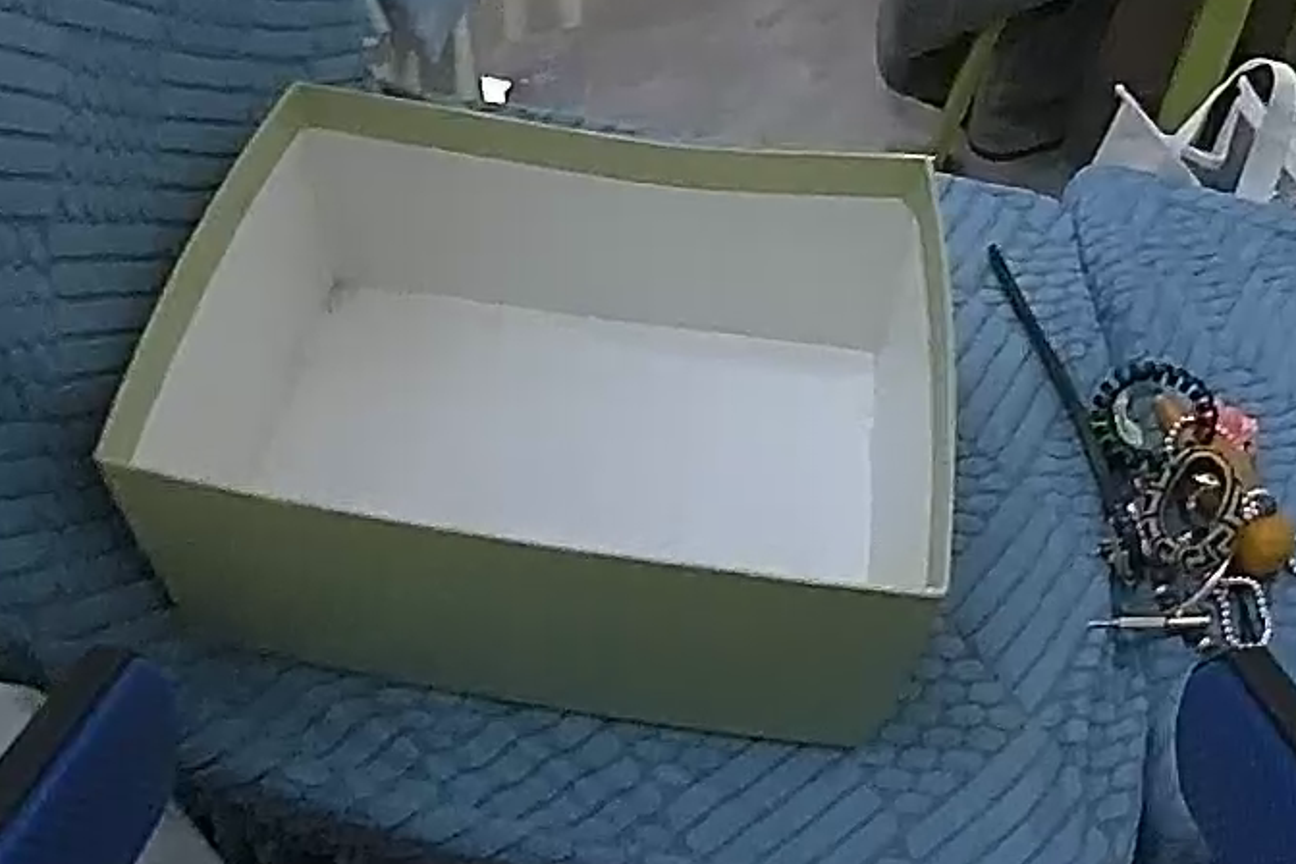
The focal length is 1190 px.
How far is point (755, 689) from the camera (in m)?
0.345
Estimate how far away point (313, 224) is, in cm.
46.6
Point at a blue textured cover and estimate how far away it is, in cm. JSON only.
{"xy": [729, 799], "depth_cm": 36.1}
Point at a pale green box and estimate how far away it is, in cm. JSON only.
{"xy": [494, 594], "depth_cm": 32.2}
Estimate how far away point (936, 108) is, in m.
1.286
